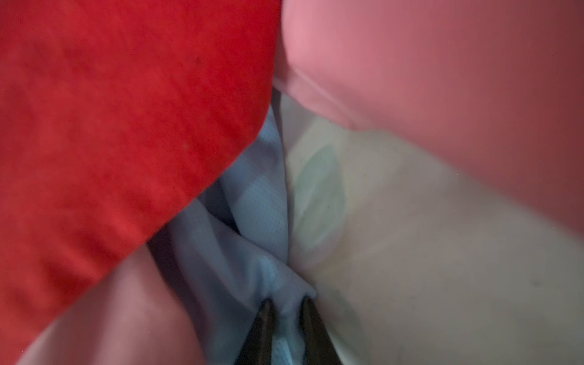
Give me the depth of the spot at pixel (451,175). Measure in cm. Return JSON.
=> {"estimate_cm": 6.4}
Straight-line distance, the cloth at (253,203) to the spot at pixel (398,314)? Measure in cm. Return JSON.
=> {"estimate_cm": 7.3}
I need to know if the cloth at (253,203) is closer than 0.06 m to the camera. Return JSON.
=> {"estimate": false}
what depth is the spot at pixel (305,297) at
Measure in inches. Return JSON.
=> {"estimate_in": 3.6}
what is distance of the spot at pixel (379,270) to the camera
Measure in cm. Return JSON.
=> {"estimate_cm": 7.9}
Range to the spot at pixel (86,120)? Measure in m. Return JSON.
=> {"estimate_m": 0.049}
